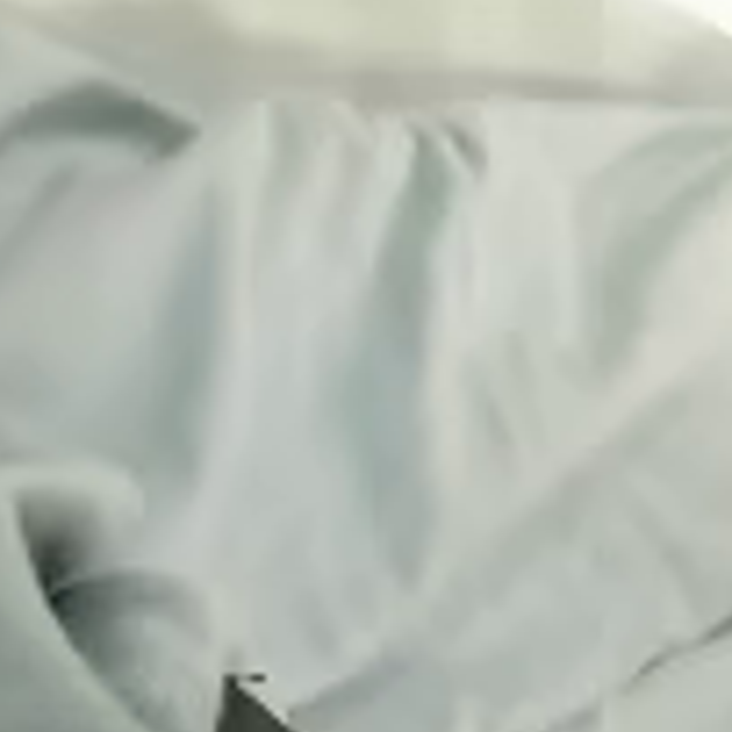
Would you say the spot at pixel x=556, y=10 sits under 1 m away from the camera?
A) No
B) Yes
B
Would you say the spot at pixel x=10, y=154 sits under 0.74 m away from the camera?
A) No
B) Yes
B
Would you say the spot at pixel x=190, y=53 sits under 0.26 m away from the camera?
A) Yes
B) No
B
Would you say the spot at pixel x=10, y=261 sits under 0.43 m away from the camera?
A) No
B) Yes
B
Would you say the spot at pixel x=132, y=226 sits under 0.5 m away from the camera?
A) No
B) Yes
B
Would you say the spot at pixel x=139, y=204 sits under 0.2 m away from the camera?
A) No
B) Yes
A
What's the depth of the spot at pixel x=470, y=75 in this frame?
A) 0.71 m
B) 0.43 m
B
